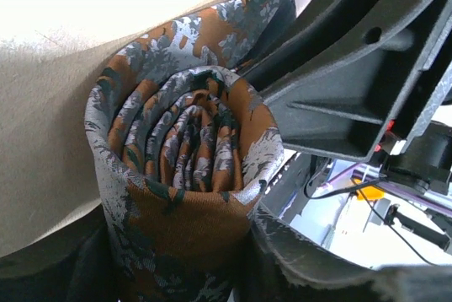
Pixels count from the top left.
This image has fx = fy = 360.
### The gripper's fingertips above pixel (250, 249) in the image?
Yes.

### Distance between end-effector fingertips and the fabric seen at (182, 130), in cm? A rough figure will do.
3 cm.

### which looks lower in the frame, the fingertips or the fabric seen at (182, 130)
The fingertips.

